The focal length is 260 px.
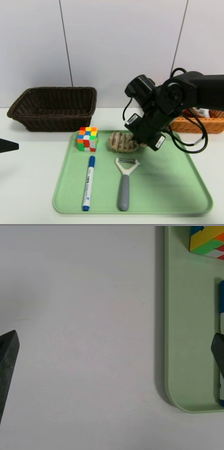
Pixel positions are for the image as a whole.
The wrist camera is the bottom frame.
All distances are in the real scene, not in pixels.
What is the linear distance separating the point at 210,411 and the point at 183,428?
3.4 cm

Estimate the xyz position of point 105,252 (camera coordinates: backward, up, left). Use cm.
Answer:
(-27.4, 8.9, 0.7)

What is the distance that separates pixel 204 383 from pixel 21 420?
20.2 cm

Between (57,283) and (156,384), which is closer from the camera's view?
(57,283)

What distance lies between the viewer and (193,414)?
29.7 centimetres

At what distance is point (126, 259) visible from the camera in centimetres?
28.2

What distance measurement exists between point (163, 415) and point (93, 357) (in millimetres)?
102

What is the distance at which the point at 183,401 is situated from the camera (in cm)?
29.1

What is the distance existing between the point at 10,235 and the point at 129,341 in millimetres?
156

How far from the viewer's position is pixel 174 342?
29.1 cm

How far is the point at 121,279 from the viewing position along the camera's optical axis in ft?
0.913

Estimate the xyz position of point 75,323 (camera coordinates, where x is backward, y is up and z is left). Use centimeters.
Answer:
(-25.7, 1.5, 3.7)

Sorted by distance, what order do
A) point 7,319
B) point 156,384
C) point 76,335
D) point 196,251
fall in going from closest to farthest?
point 7,319, point 76,335, point 156,384, point 196,251

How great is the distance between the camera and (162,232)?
30.0cm

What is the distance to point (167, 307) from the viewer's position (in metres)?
0.282

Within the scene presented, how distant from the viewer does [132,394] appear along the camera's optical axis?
0.895 feet

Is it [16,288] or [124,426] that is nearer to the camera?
[16,288]
